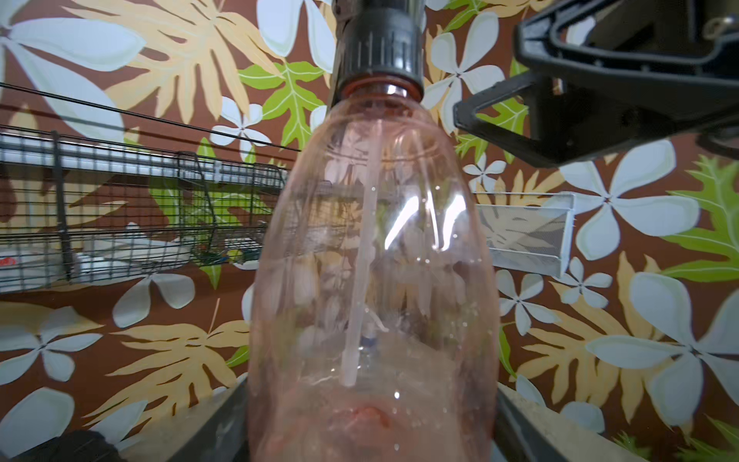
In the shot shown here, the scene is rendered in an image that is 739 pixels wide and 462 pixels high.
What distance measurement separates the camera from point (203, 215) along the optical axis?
431 millimetres

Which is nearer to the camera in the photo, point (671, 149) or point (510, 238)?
point (671, 149)

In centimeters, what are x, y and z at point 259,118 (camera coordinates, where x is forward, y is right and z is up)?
(47.3, -19.7, 18.9)

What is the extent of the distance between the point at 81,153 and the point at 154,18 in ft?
0.636

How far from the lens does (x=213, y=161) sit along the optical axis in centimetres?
40.1

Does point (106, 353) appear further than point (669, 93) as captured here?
Yes

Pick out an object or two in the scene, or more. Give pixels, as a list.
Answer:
- dip tube [360, 260]

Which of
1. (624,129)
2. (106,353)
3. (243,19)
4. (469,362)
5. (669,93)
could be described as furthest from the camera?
(243,19)

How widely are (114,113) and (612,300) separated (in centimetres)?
87.8

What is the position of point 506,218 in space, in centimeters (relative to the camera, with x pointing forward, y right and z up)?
(62.9, 33.7, 2.3)

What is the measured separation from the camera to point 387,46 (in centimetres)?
7.5

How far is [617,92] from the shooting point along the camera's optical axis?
0.103 metres

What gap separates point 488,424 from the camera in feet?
0.210

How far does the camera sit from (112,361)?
379mm

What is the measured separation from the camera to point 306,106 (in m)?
0.544

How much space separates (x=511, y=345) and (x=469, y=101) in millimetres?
659

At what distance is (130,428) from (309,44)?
2.313 ft

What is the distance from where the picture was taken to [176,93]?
37.6 centimetres
